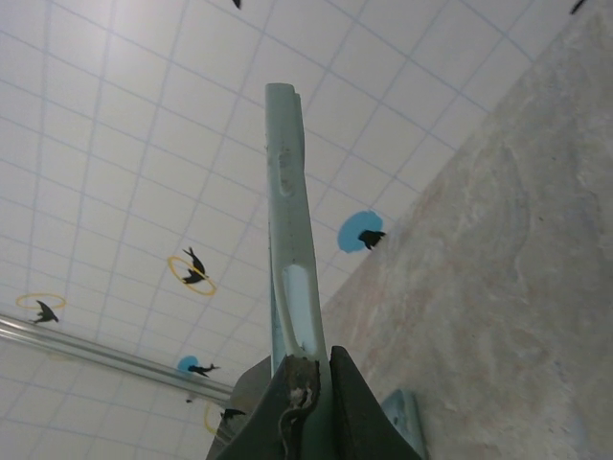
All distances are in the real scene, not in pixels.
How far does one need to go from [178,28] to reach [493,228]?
1.348 ft

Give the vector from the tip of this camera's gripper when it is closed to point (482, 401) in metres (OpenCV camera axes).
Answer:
(0.133, 0.099, 0.196)

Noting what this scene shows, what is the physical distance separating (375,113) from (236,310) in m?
0.462

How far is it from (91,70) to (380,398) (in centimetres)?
52.8

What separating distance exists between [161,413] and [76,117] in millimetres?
641

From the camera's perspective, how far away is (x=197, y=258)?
656 mm

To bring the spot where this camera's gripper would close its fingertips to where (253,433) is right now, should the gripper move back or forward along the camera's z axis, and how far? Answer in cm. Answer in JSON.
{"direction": "back", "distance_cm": 3.8}

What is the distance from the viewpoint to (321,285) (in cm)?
67.7

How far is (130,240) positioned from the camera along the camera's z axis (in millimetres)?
639

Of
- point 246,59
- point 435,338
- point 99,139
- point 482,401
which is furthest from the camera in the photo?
point 99,139

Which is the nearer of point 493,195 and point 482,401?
point 482,401

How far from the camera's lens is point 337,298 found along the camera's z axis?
64.2 cm

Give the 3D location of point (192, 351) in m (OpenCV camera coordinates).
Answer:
(-0.262, 0.268, 0.829)

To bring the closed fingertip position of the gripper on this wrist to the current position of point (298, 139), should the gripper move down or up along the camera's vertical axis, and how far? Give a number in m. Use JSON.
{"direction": "up", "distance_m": 0.063}

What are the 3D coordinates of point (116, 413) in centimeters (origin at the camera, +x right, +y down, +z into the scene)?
(-40.7, 38.4, 77.9)

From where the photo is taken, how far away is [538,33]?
0.413 metres

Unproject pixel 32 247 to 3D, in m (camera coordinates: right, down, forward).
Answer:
(-0.495, 0.031, 0.660)

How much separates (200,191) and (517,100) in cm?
43.4

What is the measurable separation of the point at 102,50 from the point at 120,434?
0.718 m

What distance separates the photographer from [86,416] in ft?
2.466

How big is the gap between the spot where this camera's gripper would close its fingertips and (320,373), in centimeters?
1.6

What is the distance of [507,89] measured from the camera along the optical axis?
0.449 meters

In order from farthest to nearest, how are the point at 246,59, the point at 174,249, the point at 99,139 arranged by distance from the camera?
the point at 174,249
the point at 99,139
the point at 246,59

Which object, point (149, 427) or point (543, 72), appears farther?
point (149, 427)

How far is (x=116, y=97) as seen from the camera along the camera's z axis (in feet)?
1.598

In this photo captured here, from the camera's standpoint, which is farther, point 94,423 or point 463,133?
point 94,423

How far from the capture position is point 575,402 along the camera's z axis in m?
0.230
